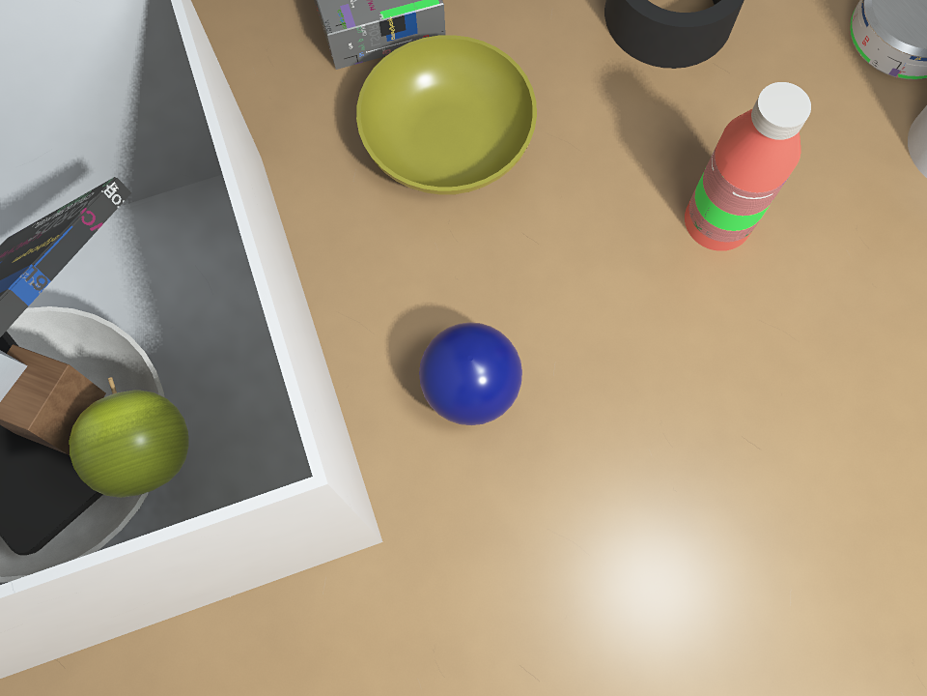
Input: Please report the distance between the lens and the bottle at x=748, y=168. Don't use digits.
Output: fifty-three centimetres
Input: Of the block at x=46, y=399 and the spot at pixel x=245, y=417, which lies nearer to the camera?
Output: the block at x=46, y=399
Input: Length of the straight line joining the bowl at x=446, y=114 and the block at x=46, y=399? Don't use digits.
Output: thirty-five centimetres
